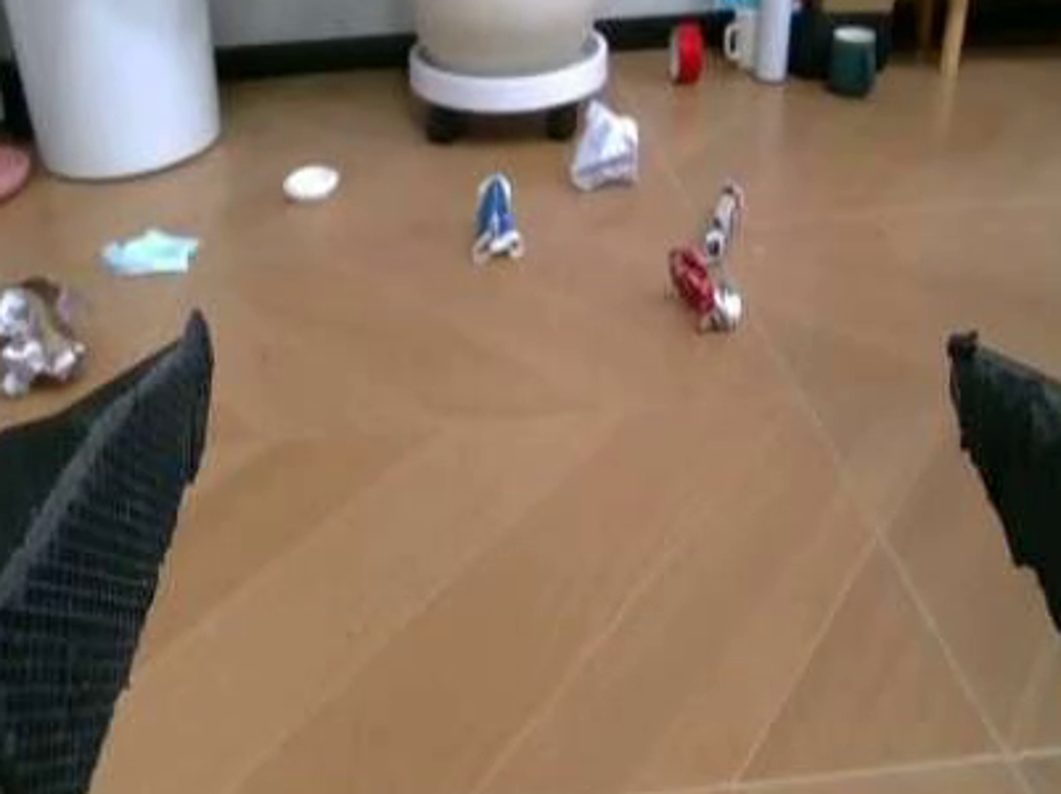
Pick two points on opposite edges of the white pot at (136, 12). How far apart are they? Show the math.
True span ≈ 33.9 cm
Endpoints: (12, 25), (207, 6)
Apparent span = √((207 − 12)² + (25 − 6)²) = 196 px
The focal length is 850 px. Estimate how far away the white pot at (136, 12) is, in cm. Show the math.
Distance from the camera = focal length × true span ÷ apparent span = 850 × 33.9 ÷ 196 = 147.0 cm
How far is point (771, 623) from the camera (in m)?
0.741
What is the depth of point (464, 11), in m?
1.536
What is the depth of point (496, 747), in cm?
66.2
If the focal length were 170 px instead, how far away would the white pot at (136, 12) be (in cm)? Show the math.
Distance from the camera = focal length × true span ÷ apparent span = 170 × 33.9 ÷ 196 = 29.4 cm
